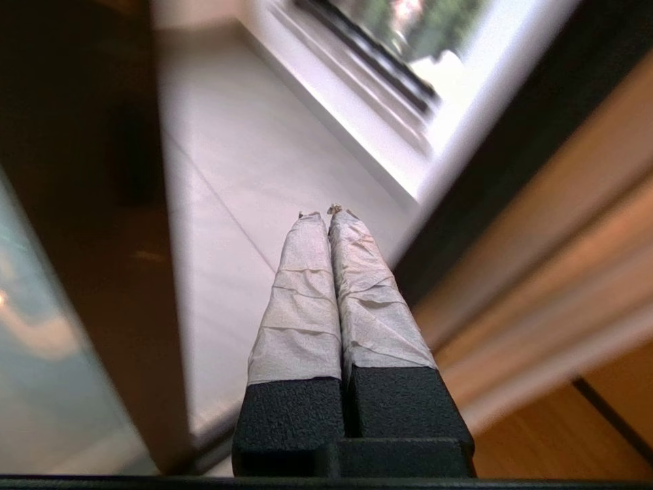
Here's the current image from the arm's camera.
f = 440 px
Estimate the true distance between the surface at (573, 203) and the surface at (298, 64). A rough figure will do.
58 in.
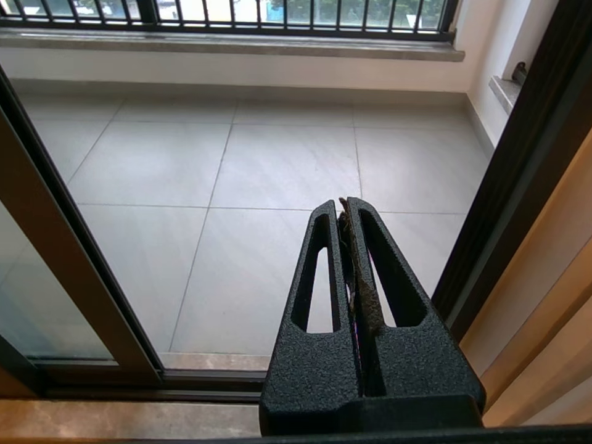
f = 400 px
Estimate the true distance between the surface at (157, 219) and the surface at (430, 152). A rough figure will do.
48 in.
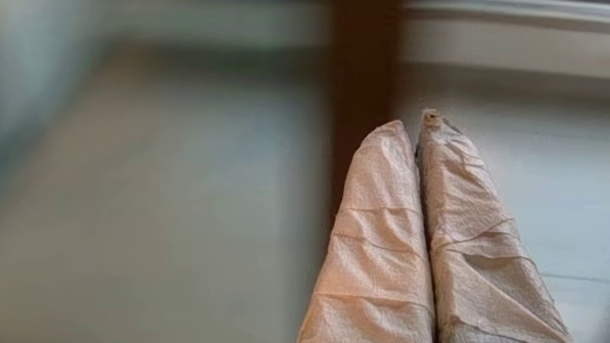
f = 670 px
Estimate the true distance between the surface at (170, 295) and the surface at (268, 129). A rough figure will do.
26 in.
